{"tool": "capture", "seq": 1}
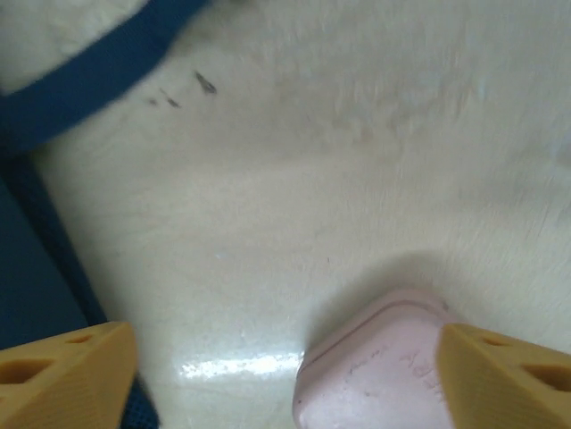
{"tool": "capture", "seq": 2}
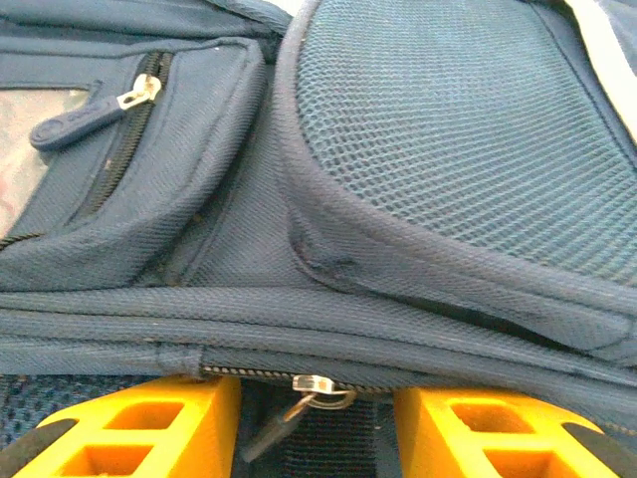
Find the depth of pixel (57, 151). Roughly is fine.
13 centimeters.
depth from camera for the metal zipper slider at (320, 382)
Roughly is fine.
7 centimeters.
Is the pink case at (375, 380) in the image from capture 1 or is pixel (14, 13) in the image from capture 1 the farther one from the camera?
Pixel (14, 13) in the image from capture 1.
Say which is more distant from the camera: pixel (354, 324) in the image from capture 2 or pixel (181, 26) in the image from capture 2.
Pixel (181, 26) in the image from capture 2.
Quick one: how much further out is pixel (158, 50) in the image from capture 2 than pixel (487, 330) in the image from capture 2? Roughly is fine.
8 centimeters.
